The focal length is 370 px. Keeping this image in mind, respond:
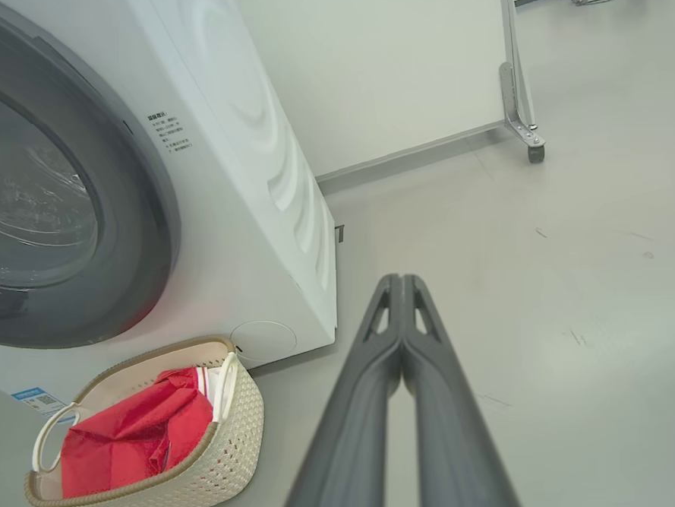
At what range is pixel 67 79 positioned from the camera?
0.401m

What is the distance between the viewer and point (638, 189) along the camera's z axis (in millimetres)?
719

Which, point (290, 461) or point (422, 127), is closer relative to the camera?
point (290, 461)

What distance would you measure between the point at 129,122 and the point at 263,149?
240mm

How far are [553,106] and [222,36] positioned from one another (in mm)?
1061

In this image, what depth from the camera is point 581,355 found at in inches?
19.49

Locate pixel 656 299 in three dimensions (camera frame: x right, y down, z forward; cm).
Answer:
(49.3, 6.8, 51.1)

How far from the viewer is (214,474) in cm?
48.9

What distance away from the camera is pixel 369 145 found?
110.7cm

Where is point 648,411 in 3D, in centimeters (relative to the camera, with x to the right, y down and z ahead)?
(38.4, 19.5, 39.7)

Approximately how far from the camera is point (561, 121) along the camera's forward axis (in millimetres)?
1092

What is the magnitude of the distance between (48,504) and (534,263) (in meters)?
0.824

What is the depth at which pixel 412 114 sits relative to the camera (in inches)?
41.28

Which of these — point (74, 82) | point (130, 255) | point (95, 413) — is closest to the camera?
point (74, 82)

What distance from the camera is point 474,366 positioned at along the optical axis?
552mm

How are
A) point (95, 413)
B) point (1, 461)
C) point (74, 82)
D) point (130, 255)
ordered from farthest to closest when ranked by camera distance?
point (1, 461)
point (95, 413)
point (130, 255)
point (74, 82)

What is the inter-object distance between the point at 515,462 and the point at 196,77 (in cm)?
60.9

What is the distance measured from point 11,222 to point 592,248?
93.9 cm

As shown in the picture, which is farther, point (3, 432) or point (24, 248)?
point (3, 432)

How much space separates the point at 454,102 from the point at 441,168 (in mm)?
188

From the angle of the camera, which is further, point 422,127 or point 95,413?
point 422,127

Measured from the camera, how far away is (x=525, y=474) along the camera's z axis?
40.6 cm

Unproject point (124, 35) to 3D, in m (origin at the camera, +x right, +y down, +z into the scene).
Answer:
(-0.212, -0.217, 0.411)
